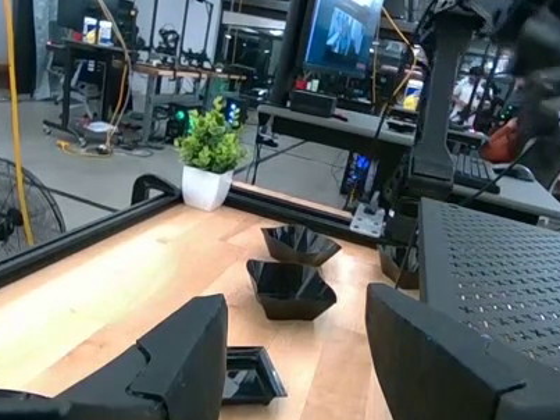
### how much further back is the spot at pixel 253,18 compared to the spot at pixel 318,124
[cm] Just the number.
352

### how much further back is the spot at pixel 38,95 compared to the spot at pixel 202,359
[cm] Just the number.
448

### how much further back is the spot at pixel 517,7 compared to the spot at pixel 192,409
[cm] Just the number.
42

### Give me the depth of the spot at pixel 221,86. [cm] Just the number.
495

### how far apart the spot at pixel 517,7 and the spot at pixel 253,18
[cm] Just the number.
464

